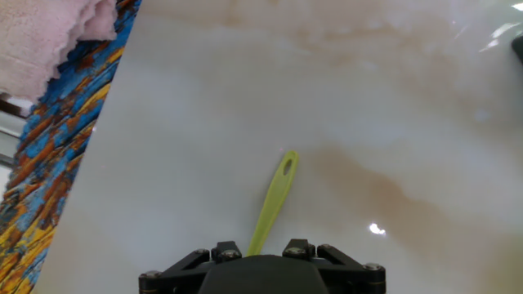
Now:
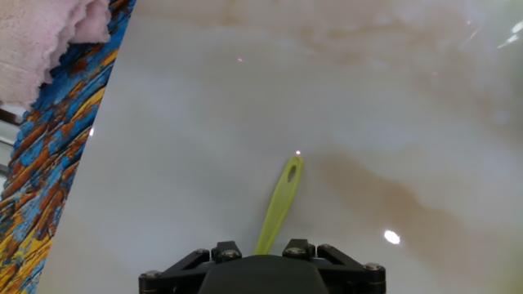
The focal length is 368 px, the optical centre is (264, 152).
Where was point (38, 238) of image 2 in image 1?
[42, 227]
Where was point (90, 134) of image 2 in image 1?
[94, 128]
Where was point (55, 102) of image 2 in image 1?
[61, 96]
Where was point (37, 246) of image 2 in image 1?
[41, 235]
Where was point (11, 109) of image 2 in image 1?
[17, 103]
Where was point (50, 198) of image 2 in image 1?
[54, 188]
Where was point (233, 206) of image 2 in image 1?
[231, 198]
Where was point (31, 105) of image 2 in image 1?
[38, 99]
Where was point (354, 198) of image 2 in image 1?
[346, 191]
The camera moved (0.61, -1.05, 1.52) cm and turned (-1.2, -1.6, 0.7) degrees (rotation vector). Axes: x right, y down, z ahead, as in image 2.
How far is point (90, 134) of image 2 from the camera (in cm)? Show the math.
In image 1: (94, 128)
Lens distortion: small
Corrected for the turn = (94, 128) rotated by (1.2, 1.6, -0.7) degrees = (106, 123)
Parallax in x = 106 − 90 = 16 px
Pixels from centre = 106 − 264 = -158 px
Depth = (focal length × move right − pixels from centre × move ahead) ÷ parallax = (368 × 0.61 − (-158) × 1.52) ÷ 16 = (224.48 − (-240.16)) ÷ 16 = 464.64 ÷ 16 = 29.0 cm
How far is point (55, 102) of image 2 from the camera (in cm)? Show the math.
In image 1: (61, 96)
Lens distortion: small
Corrected for the turn = (61, 96) rotated by (1.2, 1.6, -0.7) degrees = (73, 91)
Parallax in x = 73 − 55 = 18 px
Pixels from centre = 73 − 264 = -191 px
Depth = (focal length × move right − pixels from centre × move ahead) ÷ parallax = (368 × 0.61 − (-191) × 1.52) ÷ 18 = (224.48 − (-290.32)) ÷ 18 = 514.8 ÷ 18 = 28.6 cm
